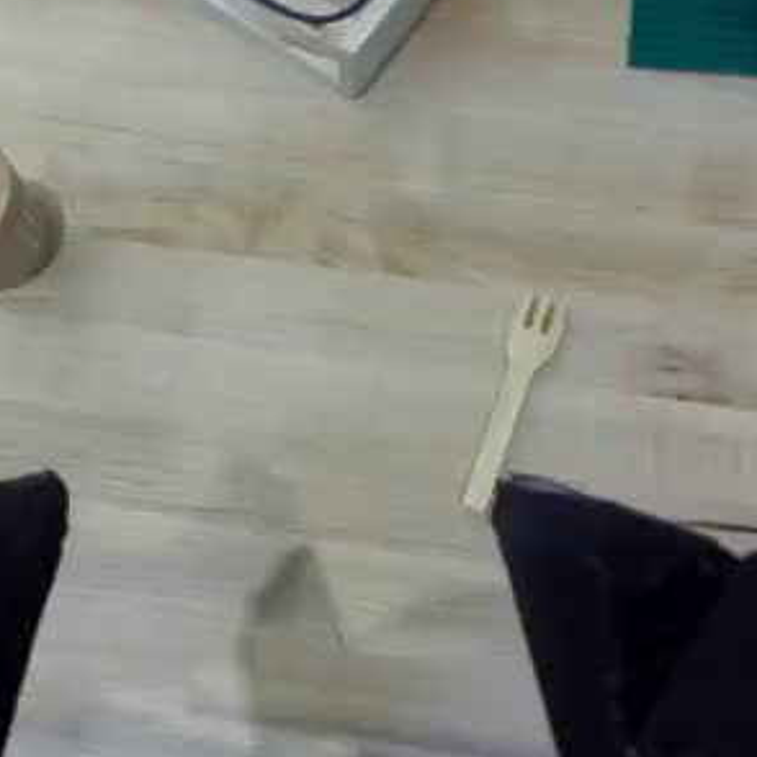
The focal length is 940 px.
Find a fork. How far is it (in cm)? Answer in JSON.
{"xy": [516, 390], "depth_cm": 45.6}
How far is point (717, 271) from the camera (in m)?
0.465
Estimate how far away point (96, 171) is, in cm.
49.9
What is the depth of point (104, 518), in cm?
46.3
